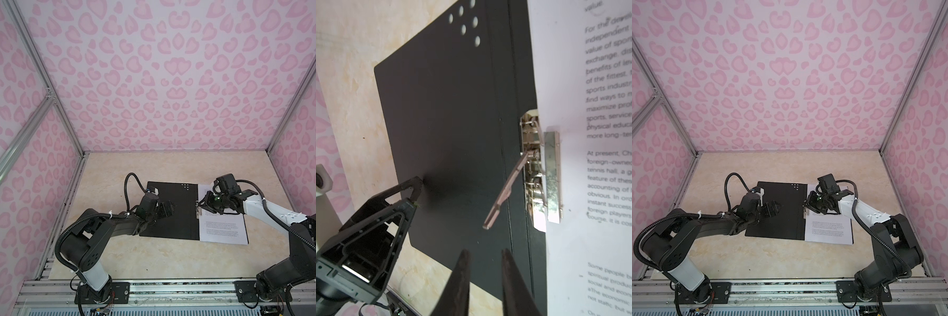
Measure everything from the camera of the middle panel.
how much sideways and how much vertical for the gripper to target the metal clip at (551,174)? 5.6 cm right; 1.2 cm up
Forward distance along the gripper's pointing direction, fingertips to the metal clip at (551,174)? Around 6.0 cm
